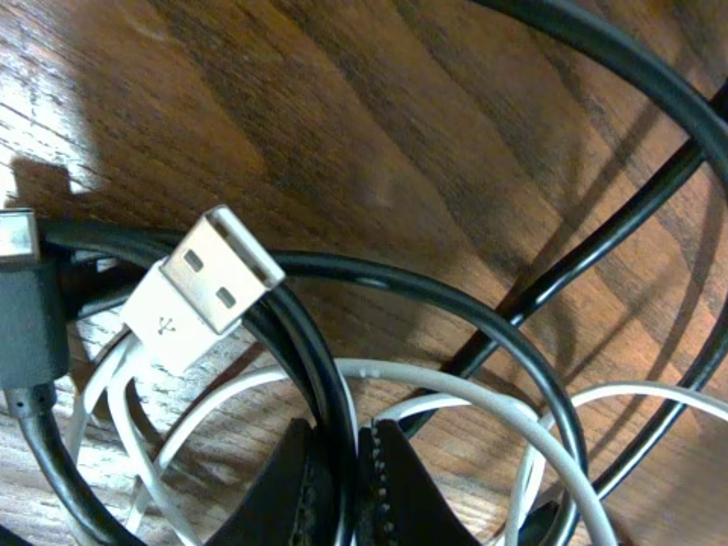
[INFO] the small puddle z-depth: No small puddle in view.
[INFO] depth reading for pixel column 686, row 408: 136 millimetres.
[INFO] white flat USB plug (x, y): column 203, row 288
